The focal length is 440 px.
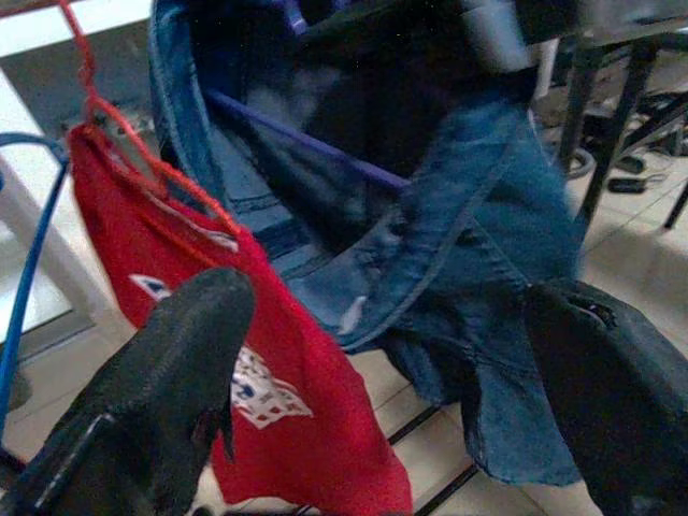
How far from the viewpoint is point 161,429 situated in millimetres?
63

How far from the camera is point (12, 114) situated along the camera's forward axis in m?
0.595

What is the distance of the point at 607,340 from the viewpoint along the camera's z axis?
0.235 feet

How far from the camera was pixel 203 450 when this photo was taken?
0.077 metres

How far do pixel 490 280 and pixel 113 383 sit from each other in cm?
20.3

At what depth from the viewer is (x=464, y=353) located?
11.35 inches

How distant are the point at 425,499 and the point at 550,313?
2.740 feet

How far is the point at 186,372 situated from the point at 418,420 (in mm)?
880

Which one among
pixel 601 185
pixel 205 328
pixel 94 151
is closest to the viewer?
pixel 205 328

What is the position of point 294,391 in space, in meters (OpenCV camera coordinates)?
(-0.036, 0.093, 0.300)

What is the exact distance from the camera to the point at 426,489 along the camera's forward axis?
0.806 meters

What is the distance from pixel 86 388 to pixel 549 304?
85 millimetres

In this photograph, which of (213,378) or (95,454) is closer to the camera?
(95,454)

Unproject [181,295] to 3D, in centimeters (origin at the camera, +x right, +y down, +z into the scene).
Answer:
(-3.1, 0.7, 8.1)

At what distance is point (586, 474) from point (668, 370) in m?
0.026

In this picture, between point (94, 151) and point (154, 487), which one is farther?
point (94, 151)

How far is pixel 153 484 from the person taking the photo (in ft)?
0.208

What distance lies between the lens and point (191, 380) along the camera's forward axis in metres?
0.070

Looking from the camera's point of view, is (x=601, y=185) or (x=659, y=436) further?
(x=601, y=185)

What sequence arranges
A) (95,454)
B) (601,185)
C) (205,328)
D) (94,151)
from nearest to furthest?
(95,454)
(205,328)
(94,151)
(601,185)

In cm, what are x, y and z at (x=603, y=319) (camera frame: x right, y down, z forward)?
(4.5, 1.1, 7.6)

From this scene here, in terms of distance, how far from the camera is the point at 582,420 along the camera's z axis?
79mm
